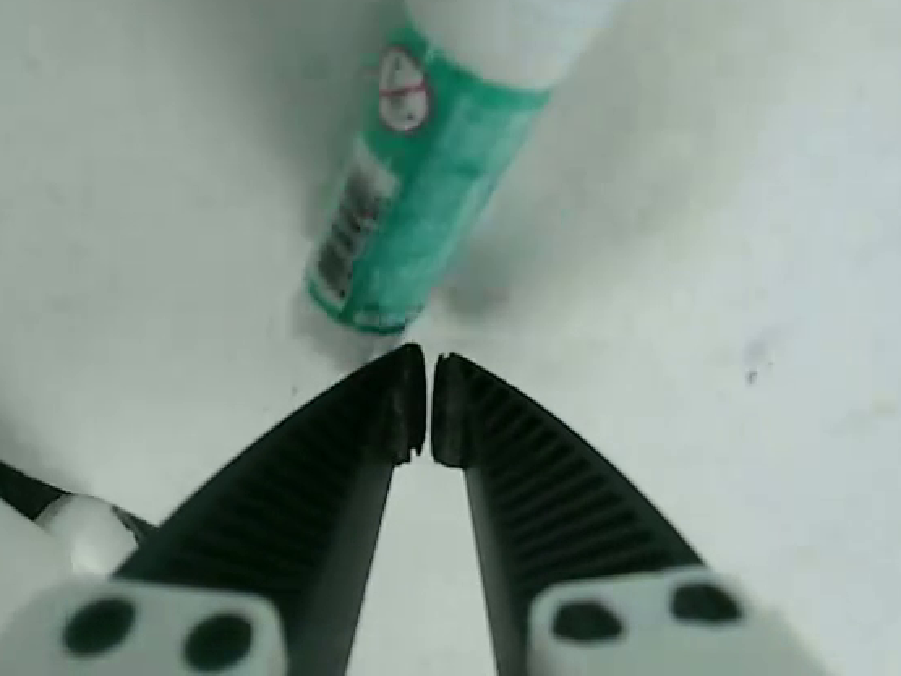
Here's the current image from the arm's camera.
estimated width of the green label - 21mm
the green label depth - 99mm
